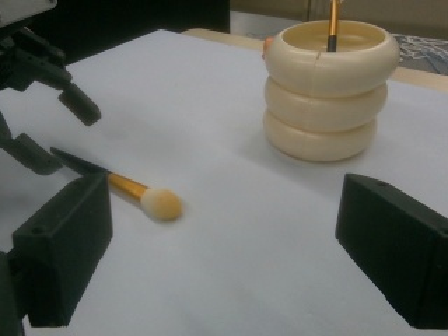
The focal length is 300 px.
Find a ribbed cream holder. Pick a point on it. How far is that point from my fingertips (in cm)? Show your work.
Where the fingertips would meet: at (219, 191), depth ≈ 11.2 cm
Ribbed cream holder: at (326, 87), depth ≈ 22.4 cm
Forward = object depth − fingertip depth = 22.4 − 11.2 = 11.2 cm
Right of the fingertips ≈ 8.9 cm
Down from the fingertips ≈ -6.9 cm
Total distance = √(forward² + right² + down²) = √(11.2² + 8.9² + (-6.9)²) = 15.9 cm
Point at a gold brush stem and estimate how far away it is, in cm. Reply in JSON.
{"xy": [129, 185], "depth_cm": 26.9}
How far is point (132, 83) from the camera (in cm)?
45.2
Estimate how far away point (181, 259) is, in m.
0.218
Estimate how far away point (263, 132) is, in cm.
32.5
